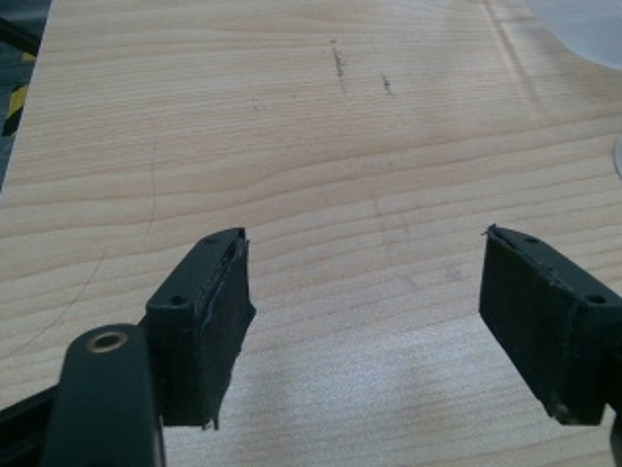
> Not the pixel distance, the real one: how far is the surface at (x=72, y=314) from the surface at (x=181, y=345)? I need it in m. Number only.
0.089
> Could you figure out which of the surface at (x=286, y=283) and the surface at (x=228, y=240) is farther away?
surface at (x=286, y=283)
> Would you say the surface at (x=479, y=106) is behind the surface at (x=181, y=345), depth-wise, from the camera's view?
yes
> Out of the surface at (x=376, y=378) and the surface at (x=218, y=80), which is closer in?
surface at (x=376, y=378)
> How far does the camera sit from the surface at (x=72, y=314)? I need it in m. Number only.
0.137
